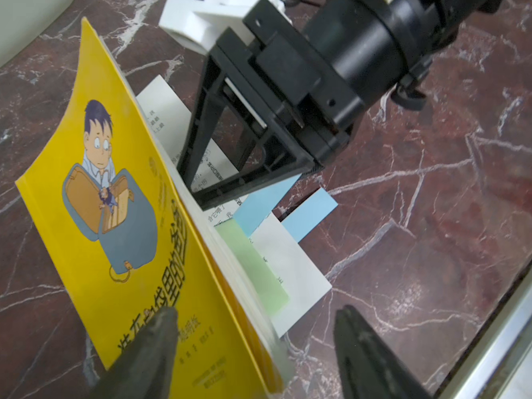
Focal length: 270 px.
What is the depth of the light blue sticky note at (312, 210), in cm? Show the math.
True span ≈ 4.7 cm
Edge pixels: (289, 232), (330, 195)
Span in pixels = √((330 - 289)² + (232 - 195)²) = 55 px
Depth = focal length · true span / span in pixels = 270 · 4.7 / 55 = 23.1 cm
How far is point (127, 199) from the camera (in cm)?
15.9
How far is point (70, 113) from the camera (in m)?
0.185
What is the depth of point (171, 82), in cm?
27.2
